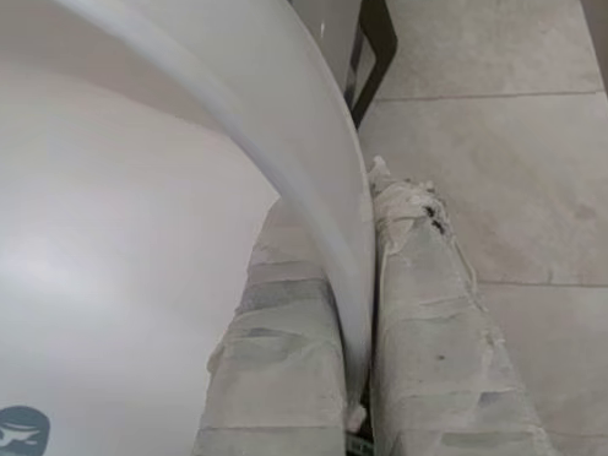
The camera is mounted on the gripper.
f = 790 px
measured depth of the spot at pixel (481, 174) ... 4.2 ft
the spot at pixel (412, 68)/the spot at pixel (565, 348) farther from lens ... the spot at pixel (565, 348)
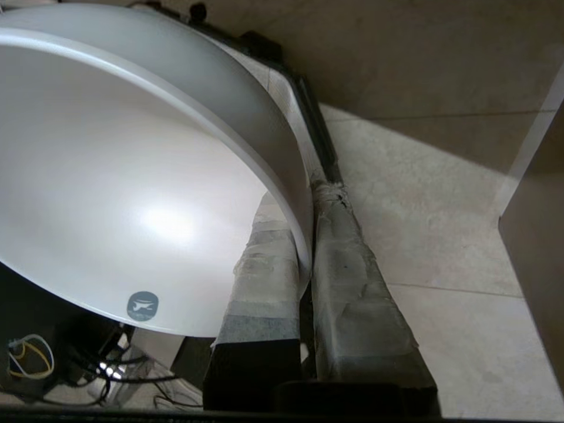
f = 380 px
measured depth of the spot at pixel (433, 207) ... 2.4 ft
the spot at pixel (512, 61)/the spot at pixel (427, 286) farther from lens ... the spot at pixel (427, 286)
